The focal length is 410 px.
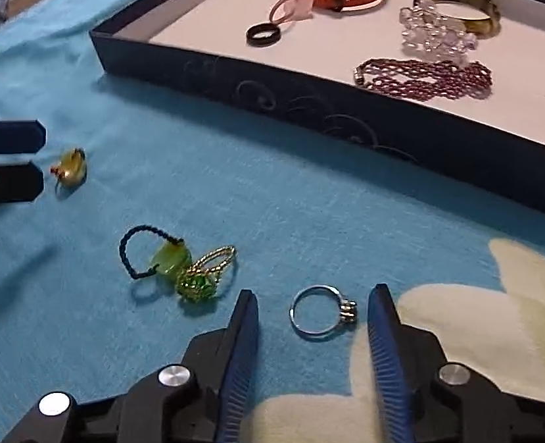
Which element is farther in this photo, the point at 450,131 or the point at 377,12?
the point at 377,12

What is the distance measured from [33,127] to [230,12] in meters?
0.170

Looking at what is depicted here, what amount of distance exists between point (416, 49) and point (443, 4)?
0.247 feet

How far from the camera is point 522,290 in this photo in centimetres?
11.8

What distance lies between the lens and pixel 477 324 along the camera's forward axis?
0.115m

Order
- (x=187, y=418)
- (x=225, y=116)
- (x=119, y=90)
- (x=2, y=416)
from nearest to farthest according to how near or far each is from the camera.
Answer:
(x=187, y=418), (x=2, y=416), (x=225, y=116), (x=119, y=90)

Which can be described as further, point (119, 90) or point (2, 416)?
point (119, 90)

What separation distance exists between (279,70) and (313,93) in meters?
0.017

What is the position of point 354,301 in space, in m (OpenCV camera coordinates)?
(0.026, 0.026, 0.127)

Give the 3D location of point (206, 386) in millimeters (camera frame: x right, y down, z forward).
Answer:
(-15, 36, 82)

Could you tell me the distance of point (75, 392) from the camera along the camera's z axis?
124 mm

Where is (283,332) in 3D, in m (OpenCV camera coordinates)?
(0.003, 0.036, 0.127)

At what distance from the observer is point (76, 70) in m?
0.262

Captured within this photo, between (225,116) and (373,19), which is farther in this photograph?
(373,19)

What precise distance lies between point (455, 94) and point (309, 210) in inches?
3.92

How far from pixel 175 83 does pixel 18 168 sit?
0.103m

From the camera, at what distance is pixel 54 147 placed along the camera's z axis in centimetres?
20.8

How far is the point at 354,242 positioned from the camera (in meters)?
0.142

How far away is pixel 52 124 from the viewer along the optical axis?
224 millimetres

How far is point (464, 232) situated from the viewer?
0.447 feet

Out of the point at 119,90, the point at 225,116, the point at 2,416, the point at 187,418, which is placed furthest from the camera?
the point at 119,90

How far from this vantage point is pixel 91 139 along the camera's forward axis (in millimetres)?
206

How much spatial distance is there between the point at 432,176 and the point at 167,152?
0.121 metres
